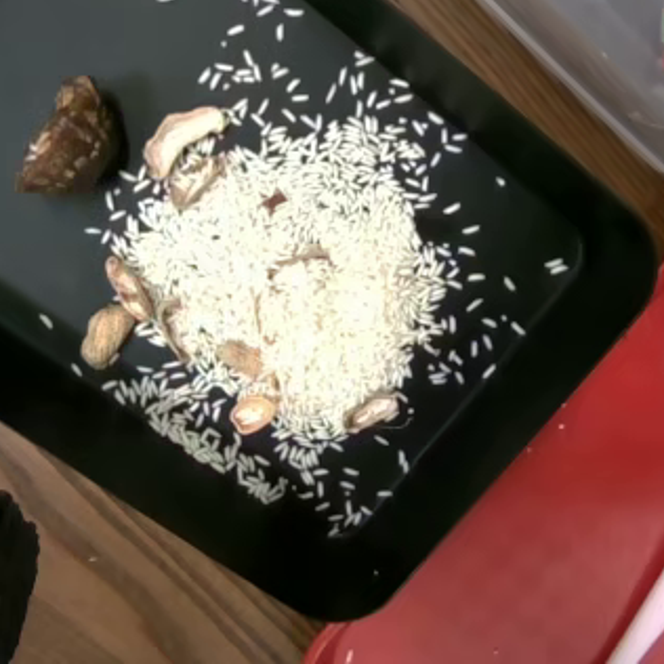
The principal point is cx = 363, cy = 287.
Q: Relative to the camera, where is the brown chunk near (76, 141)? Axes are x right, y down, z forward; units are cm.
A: (-9.3, -4.8, 22.4)
